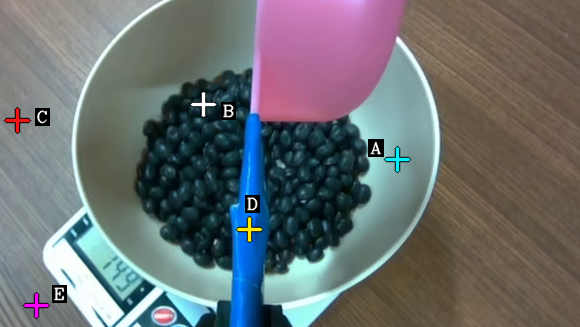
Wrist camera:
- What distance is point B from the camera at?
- Close to 228 millimeters.
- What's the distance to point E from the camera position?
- It's roughly 243 millimeters from the lens.
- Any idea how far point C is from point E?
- About 142 millimeters.
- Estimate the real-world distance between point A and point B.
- The distance is about 111 millimeters.
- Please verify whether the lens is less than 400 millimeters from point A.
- yes
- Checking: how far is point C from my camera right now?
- 289 millimeters from the camera.
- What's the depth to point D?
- Somewhere near 74 millimeters.
